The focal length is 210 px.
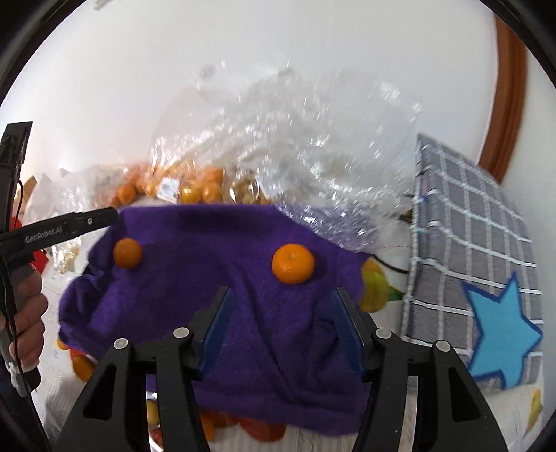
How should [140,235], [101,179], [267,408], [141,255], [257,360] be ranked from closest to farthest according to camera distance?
[267,408], [257,360], [141,255], [140,235], [101,179]

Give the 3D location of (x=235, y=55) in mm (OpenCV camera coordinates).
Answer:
(-76, -296, 251)

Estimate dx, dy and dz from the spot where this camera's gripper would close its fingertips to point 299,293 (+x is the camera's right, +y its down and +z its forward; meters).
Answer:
(0.016, 0.018, 0.072)

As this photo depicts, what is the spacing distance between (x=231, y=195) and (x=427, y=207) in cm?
25.1

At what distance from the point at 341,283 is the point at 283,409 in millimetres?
117

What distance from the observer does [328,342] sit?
0.160 m

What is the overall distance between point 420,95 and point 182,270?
1.541 ft

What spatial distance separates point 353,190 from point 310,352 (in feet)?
0.556

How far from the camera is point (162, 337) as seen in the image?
0.564 feet

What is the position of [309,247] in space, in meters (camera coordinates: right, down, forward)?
(0.028, 0.011, 0.222)

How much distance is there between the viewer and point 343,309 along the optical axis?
0.090 metres

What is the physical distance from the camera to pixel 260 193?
274 millimetres

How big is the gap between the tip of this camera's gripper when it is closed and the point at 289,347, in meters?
0.067

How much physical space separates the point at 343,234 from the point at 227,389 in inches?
6.94

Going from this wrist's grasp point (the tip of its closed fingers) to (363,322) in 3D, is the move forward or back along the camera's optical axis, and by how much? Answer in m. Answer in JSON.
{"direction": "back", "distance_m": 0.050}

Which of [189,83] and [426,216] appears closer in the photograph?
[426,216]

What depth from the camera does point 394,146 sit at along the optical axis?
0.559 feet

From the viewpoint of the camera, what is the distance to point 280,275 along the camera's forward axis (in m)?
0.202

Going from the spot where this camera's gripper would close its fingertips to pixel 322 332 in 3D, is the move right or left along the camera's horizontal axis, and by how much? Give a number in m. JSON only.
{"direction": "right", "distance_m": 0.033}

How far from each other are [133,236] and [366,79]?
1.459ft

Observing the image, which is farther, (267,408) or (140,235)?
(140,235)

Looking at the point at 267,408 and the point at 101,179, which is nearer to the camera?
the point at 267,408

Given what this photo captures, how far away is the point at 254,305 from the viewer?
19.3 cm

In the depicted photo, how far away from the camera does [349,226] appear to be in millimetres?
207

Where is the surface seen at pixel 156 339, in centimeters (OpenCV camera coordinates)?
(-12.6, 10.3, 17.0)

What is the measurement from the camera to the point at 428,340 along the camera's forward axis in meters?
0.137

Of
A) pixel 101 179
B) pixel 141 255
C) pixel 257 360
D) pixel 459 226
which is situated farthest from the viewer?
pixel 101 179
